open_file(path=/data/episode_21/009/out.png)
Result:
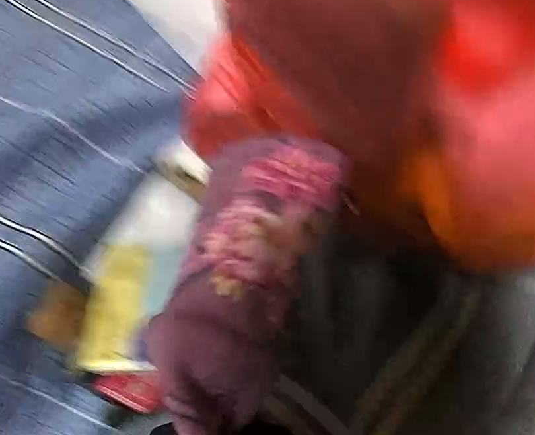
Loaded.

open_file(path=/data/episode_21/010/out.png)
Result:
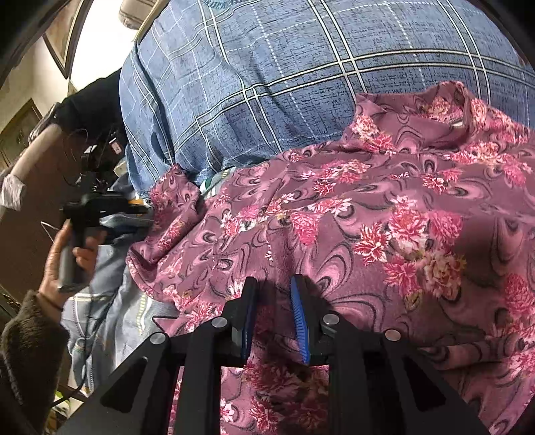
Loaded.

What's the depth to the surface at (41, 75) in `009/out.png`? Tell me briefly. Maybe 9.3 in.
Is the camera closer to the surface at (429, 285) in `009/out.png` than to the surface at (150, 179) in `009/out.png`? Yes
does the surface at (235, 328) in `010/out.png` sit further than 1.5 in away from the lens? Yes
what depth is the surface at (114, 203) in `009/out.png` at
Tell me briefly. Looks like 9.8 in.
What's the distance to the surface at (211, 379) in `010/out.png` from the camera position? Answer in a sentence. I'd estimate 1.9 in.
